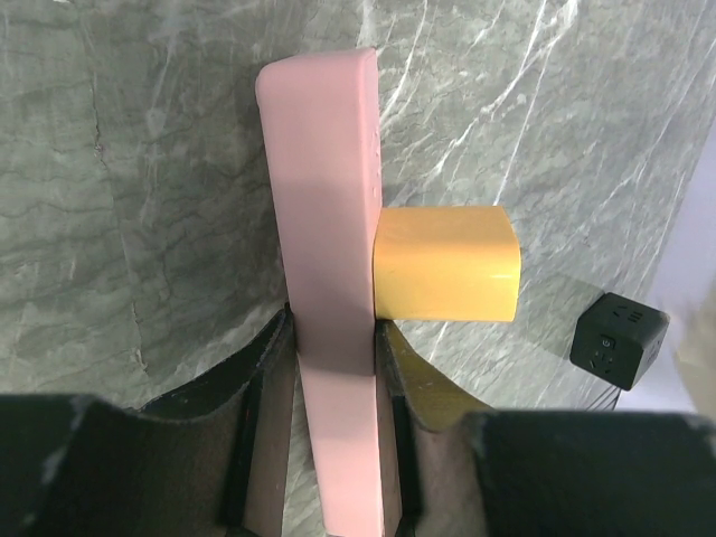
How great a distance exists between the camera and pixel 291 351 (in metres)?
0.125

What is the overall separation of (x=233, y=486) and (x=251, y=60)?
0.377ft

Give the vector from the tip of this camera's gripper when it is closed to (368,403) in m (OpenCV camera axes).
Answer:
(0.010, 0.029, 0.007)

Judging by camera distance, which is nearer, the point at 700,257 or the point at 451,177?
the point at 451,177

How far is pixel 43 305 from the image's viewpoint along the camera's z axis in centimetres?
11.8

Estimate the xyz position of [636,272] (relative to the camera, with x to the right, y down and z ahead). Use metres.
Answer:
(0.315, 0.001, 0.489)

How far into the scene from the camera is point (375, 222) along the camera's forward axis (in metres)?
0.131

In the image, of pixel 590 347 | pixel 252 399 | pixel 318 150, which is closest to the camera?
pixel 252 399

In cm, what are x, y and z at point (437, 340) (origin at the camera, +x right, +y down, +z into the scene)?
(4.8, 4.1, 25.9)

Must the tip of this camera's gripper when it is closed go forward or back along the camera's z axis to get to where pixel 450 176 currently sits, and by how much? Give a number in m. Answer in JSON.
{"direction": "forward", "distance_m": 0.062}

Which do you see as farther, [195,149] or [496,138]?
[496,138]

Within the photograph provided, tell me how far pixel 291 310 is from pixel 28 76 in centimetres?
8.8

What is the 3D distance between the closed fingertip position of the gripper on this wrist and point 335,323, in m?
0.012

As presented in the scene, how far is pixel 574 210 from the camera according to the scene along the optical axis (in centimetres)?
32.0

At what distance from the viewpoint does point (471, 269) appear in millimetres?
126

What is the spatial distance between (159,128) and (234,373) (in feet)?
0.241

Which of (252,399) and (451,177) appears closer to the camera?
(252,399)

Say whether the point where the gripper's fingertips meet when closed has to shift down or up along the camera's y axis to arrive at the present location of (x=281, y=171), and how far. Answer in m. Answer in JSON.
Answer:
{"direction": "up", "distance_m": 0.044}

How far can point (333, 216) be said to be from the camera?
11.9cm

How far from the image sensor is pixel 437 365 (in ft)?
0.887

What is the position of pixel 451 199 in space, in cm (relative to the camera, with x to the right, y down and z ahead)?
(4.7, -3.6, 21.8)

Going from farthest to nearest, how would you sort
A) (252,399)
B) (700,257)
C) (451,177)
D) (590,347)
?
(700,257)
(590,347)
(451,177)
(252,399)

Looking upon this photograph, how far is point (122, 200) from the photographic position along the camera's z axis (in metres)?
0.121

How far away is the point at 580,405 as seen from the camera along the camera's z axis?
1.787 ft

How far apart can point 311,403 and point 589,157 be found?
26.3cm

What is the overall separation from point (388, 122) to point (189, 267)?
9.4cm

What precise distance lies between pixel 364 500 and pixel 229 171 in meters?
0.148
